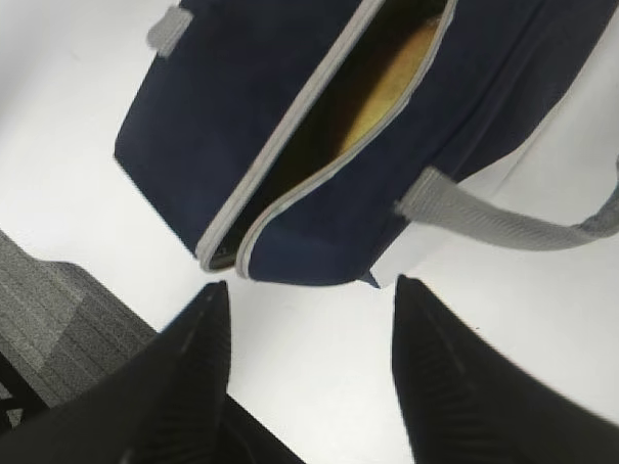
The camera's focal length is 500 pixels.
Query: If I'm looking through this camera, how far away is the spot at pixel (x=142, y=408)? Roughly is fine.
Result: 7 centimeters, roughly.
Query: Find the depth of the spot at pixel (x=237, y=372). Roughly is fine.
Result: Its depth is about 40 centimeters.
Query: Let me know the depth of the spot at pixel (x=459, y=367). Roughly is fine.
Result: Looks like 8 centimeters.
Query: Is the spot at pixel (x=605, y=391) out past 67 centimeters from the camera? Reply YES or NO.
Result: NO.
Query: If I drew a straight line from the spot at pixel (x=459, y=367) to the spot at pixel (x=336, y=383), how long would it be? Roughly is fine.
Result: Straight line: 31 centimeters.
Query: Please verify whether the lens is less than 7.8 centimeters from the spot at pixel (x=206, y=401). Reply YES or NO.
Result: NO.
